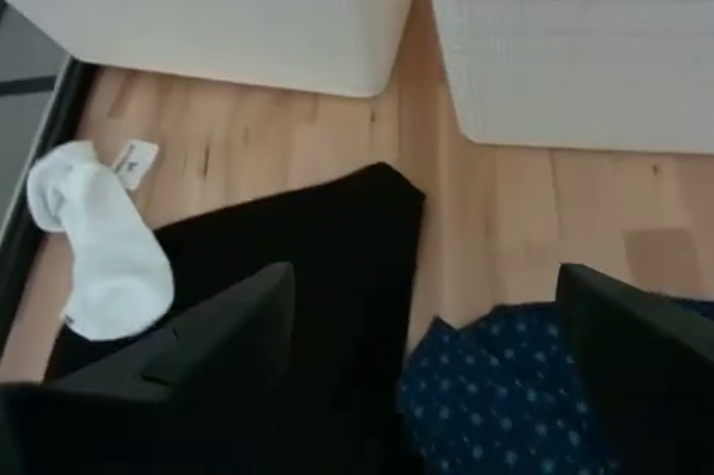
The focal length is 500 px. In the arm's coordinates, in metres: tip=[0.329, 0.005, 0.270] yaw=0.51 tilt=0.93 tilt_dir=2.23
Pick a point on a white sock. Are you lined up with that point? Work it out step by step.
White sock: pixel (83, 205)
Going straight down, the gripper lands at: (468, 417)
Offset right in the image ≈ -0.311 m
Offset up in the image ≈ 0.183 m
Image right, in the arm's axes = (cos(yaw), sin(yaw)) = (cos(0.51), sin(0.51)) = (0.873, 0.488)
Image up, in the arm's axes = (-sin(yaw), cos(yaw)) = (-0.488, 0.873)
Move = offset right × image right + offset up × image up = -0.311 × (0.873, 0.488) + 0.183 × (-0.488, 0.873) = (-0.361, 0.008) m
New position = tip + move = (0.329, 0.005) + (-0.361, 0.008) = (-0.032, 0.013) m
Length of the move = √((-0.361)² + 0.008²) = 0.361 m
Lined up (within 0.02 m)? 0.361 ≥ 0.02, so no
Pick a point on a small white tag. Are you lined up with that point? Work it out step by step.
Small white tag: pixel (137, 156)
Going straight down, the gripper lands at: (468, 417)
Offset right in the image ≈ -0.290 m
Offset up in the image ≈ 0.246 m
Image right, in the arm's axes = (cos(yaw), sin(yaw)) = (cos(0.51), sin(0.51)) = (0.873, 0.488)
Image up, in the arm's axes = (-sin(yaw), cos(yaw)) = (-0.488, 0.873)
Move = offset right × image right + offset up × image up = -0.290 × (0.873, 0.488) + 0.246 × (-0.488, 0.873) = (-0.373, 0.073) m
New position = tip + move = (0.329, 0.005) + (-0.373, 0.073) = (-0.044, 0.078) m
Length of the move = √((-0.373)² + 0.073²) = 0.380 m
Lined up (within 0.02 m)? 0.380 ≥ 0.02, so no
